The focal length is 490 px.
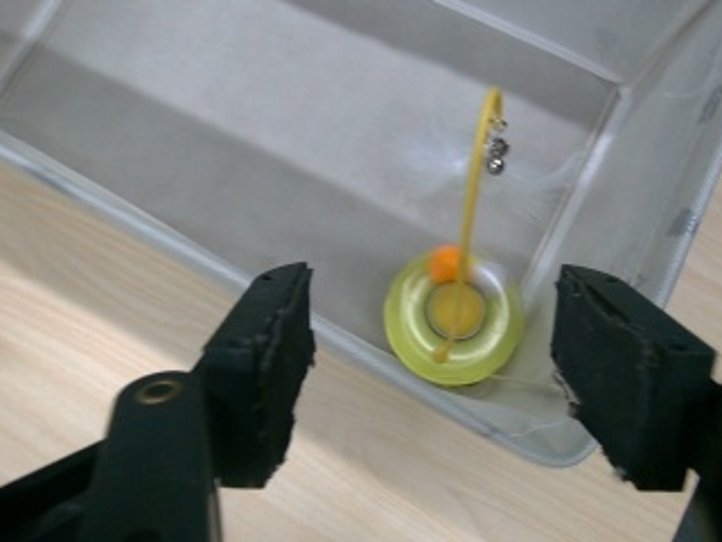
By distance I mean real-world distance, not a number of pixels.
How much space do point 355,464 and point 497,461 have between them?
0.10 metres

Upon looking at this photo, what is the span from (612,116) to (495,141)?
9.1 centimetres

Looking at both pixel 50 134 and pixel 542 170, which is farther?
pixel 50 134

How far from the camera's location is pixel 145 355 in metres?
0.38

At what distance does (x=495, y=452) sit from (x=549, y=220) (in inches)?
6.73

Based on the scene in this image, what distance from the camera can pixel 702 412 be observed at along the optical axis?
67mm

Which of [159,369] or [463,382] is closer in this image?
[463,382]

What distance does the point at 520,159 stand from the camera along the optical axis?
363 millimetres

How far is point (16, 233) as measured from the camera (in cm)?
40.5

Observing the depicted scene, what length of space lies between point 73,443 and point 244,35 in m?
0.34

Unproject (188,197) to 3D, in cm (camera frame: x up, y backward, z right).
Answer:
(5.6, -38.5, -13.2)

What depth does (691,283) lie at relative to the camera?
1.108 ft

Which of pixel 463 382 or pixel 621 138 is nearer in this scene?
pixel 463 382

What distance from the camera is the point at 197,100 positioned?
1.305ft

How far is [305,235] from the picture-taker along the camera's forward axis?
0.37 m

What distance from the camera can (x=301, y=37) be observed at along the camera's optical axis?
0.40 meters

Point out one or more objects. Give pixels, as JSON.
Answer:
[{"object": "yellow ring toy", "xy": [454, 315]}]

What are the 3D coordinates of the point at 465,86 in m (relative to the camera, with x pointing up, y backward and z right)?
(0.143, -0.376, 0.082)
